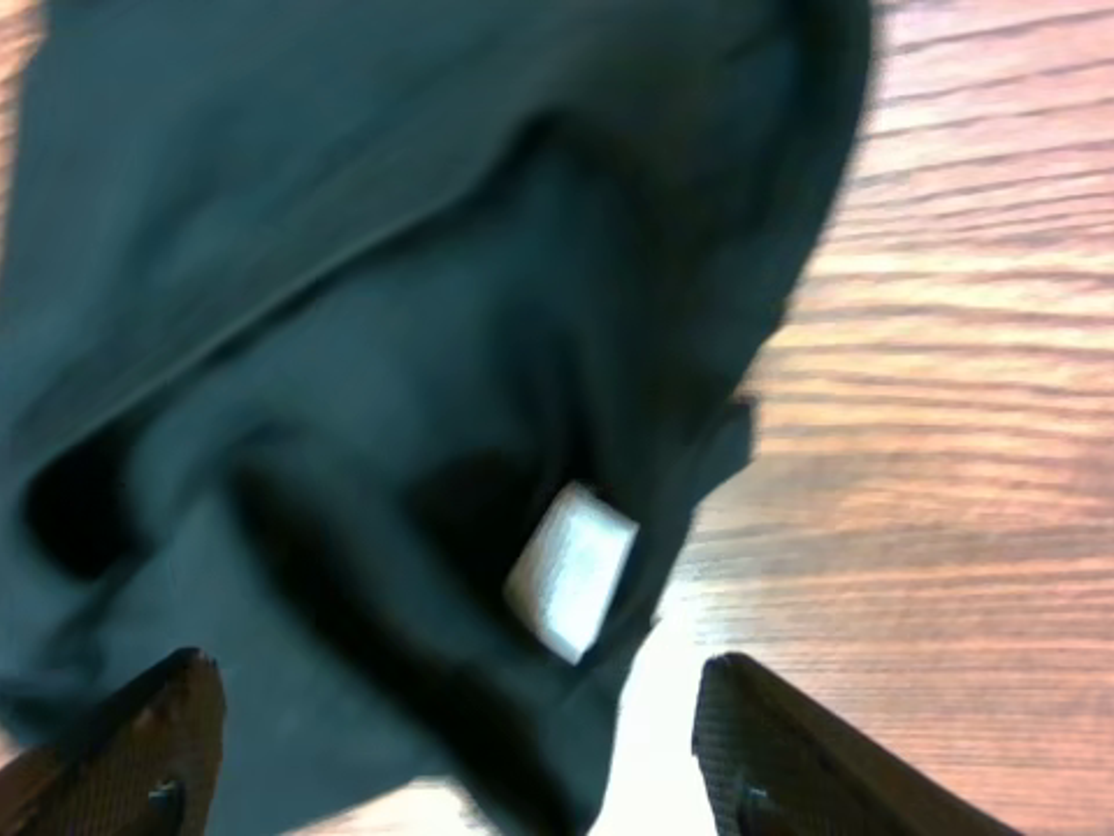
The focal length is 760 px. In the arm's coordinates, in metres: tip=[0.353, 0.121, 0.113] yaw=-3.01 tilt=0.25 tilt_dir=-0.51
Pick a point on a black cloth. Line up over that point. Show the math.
Black cloth: at (409, 231)
Where the gripper would land: (545, 426)
Gap right in the picture ~ -0.038 m
Gap up in the picture ~ 0.051 m
Picture right, in the arm's axes = (cos(yaw), sin(yaw)) = (cos(-3.01), sin(-3.01)) = (-0.991, -0.131)
Picture up, in the arm's axes = (-sin(yaw), cos(yaw)) = (0.131, -0.991)
Move = gap right * picture right + gap up * picture up = -0.038 * (-0.991, -0.131) + 0.051 * (0.131, -0.991) = (0.044, -0.046) m
Goal = tip + move = (0.353, 0.121) + (0.044, -0.046) = (0.397, 0.075) m
Distance to move = sqrt(0.044**2 + (-0.046)**2) = 0.064 m
Lined up already (within 0.02 m)? 0.064 >= 0.02, so no
